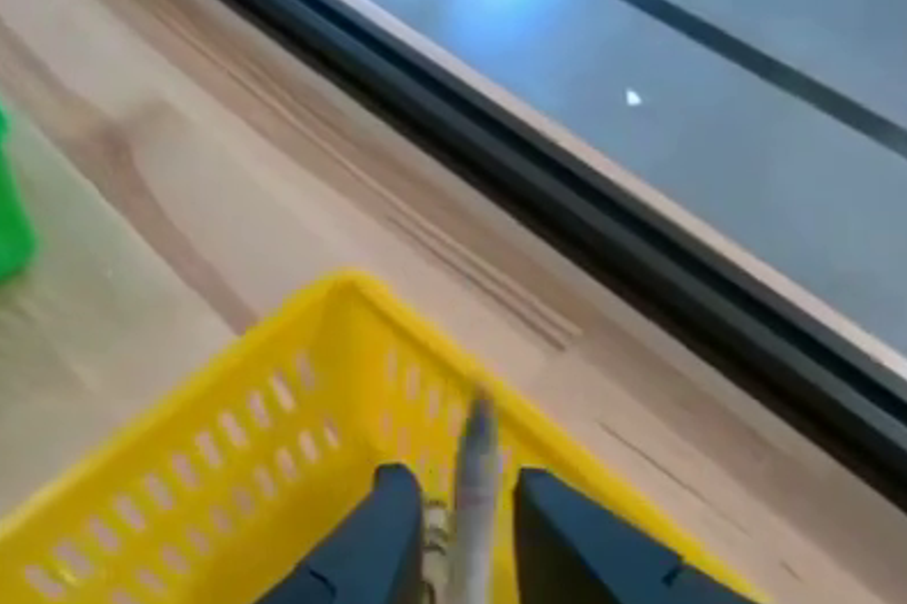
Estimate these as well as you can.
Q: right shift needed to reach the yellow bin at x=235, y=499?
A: No
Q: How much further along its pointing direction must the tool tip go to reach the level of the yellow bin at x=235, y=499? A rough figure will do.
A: The yellow bin at x=235, y=499 is 6 centimeters ahead.
